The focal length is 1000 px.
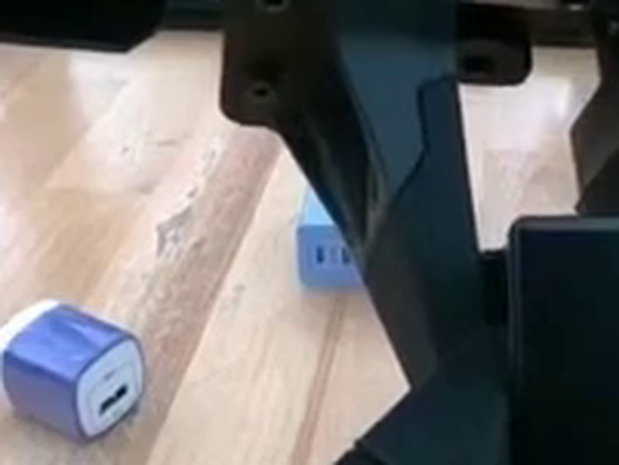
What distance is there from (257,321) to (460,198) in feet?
0.759

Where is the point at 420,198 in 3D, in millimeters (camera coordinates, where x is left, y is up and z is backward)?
(-15, 5, -133)

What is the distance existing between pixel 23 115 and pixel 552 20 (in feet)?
1.244

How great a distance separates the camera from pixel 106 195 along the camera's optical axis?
43.8cm

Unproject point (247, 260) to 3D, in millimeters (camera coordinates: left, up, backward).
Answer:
(21, -10, -390)

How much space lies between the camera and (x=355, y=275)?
365 millimetres

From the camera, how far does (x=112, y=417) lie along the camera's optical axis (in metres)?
0.317

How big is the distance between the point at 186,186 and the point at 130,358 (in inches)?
5.36

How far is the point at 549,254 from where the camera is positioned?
0.276ft

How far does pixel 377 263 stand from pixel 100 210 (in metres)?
0.300

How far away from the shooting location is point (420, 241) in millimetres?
131

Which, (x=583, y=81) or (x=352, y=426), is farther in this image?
(x=583, y=81)

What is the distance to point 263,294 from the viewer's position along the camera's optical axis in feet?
1.220

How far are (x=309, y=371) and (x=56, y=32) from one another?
177mm

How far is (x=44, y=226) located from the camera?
42.0 cm

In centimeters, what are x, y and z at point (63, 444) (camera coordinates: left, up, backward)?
(7.1, -6.3, -31.6)

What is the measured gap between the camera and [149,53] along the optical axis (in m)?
0.564

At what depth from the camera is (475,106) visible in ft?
1.619

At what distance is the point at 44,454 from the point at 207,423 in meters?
0.047
